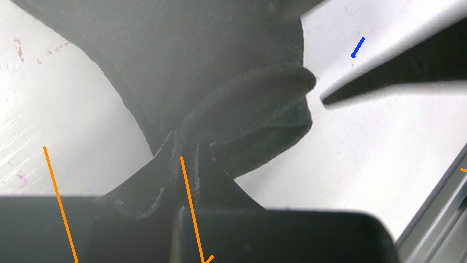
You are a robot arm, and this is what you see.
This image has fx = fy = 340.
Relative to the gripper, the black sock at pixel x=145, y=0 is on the left.
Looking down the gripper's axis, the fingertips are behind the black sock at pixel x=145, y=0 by 4cm.
